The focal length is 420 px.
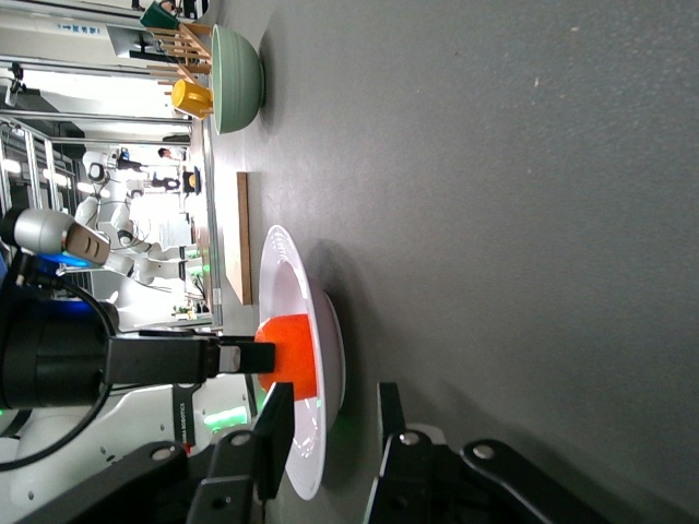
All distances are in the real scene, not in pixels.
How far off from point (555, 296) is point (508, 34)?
9.2 cm

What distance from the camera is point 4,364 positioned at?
0.944 feet

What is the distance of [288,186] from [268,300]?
0.12m

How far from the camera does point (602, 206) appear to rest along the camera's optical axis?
11.7 centimetres

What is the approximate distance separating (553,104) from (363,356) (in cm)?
19.6

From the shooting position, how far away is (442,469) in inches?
4.34

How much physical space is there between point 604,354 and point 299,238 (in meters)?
0.32

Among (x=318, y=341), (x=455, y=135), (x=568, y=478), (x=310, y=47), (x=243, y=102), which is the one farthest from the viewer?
(x=243, y=102)

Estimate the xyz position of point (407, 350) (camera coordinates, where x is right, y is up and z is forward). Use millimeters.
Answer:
(29, -46, 225)

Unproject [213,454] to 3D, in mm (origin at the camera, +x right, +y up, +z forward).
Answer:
(-38, -52, 113)

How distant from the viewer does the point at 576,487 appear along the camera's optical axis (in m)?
0.13

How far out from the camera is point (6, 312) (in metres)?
0.30

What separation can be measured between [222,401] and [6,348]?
566 mm

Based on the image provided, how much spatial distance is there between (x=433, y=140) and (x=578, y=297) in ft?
0.32

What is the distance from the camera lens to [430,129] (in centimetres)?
19.4

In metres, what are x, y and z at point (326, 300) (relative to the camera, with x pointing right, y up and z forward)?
(-0.020, -0.027, 0.311)

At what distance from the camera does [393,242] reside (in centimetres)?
23.3

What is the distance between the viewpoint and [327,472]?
37.7 cm

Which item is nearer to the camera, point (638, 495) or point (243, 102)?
point (638, 495)

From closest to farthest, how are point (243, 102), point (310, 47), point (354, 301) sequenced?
point (354, 301) → point (310, 47) → point (243, 102)

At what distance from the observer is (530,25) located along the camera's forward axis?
137 mm

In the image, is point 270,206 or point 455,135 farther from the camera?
point 270,206
